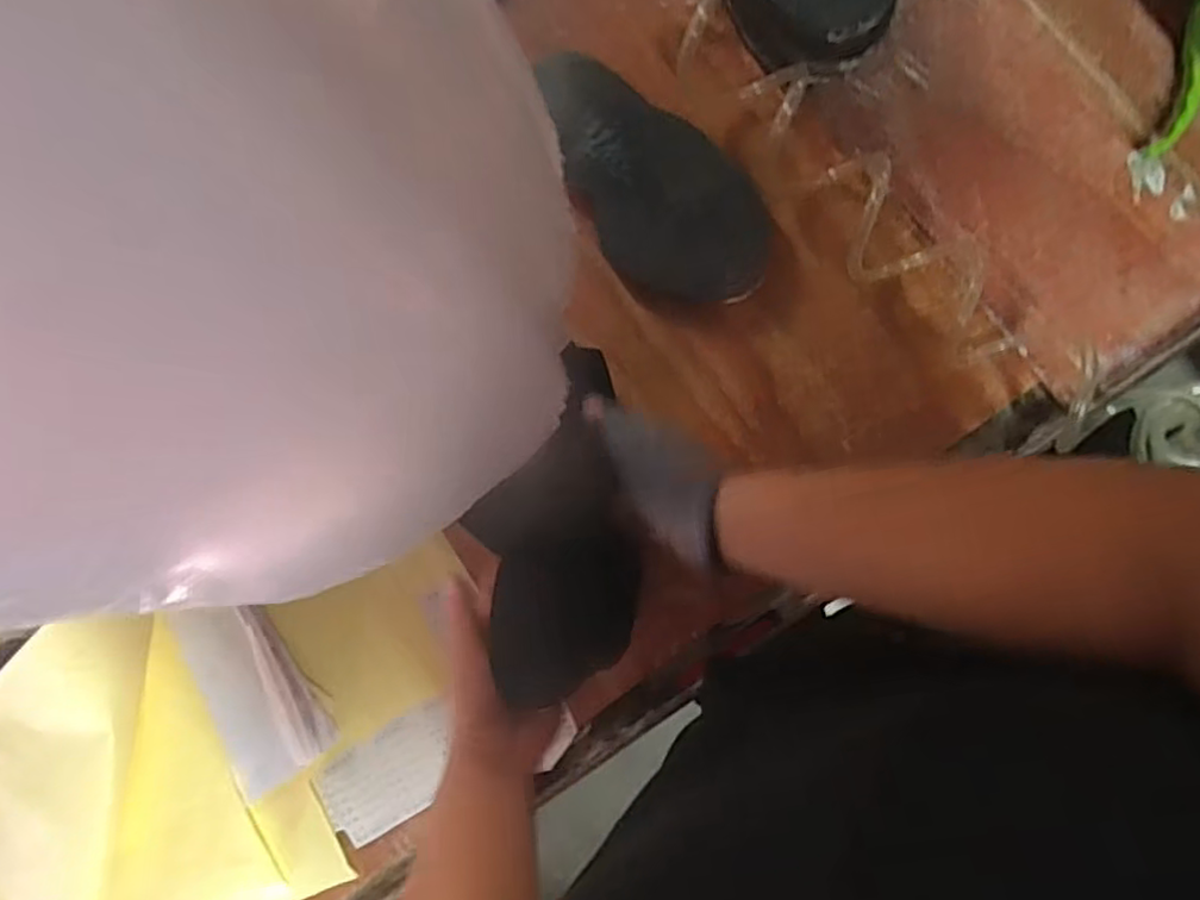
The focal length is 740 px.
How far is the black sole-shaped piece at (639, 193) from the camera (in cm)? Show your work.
Edges: (586, 55), (718, 304)
Actual size ~ 19.1 cm
Size in the image = sqrt((718 - 586)**2 + (304 - 55)**2) = 282 px
Depth = focal length * actual size / size in the image = 740 * 19.1 / 282 = 50.1 cm
